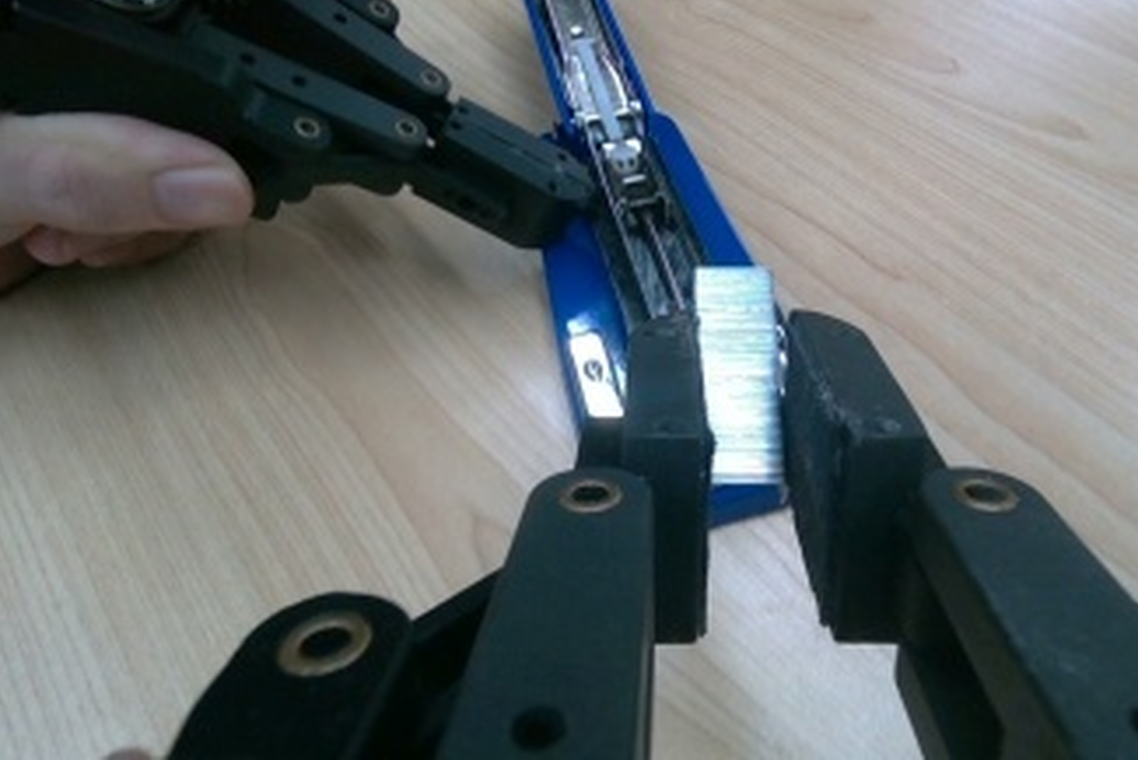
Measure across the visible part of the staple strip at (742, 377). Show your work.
True span ≈ 2.8 cm
Edge pixels: (733, 268), (752, 484)
Span in pixels = sqrt((752 - 733)^2 + (484 - 268)^2) = 217 px
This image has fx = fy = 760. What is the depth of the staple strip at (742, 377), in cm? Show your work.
Distance = focal length * true span / span in pixels = 760 * 2.8 / 217 = 9.8 cm
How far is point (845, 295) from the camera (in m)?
0.21
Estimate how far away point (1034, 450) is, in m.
0.18
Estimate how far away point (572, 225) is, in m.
0.21
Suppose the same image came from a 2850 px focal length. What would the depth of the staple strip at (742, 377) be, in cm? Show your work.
Distance = focal length * true span / span in pixels = 2850 * 2.8 / 217 = 36.8 cm
